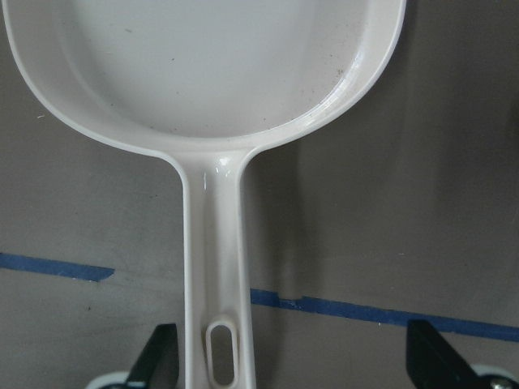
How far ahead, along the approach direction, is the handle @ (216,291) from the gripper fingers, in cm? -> ~2.0 cm
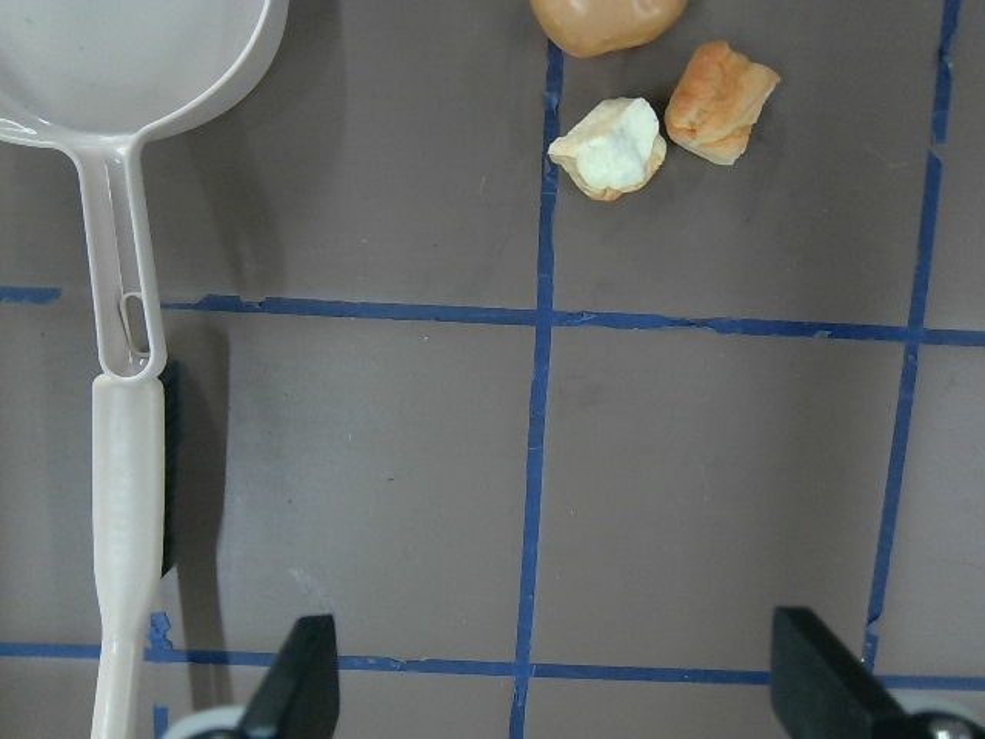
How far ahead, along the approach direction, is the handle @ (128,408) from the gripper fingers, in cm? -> ~24.5 cm
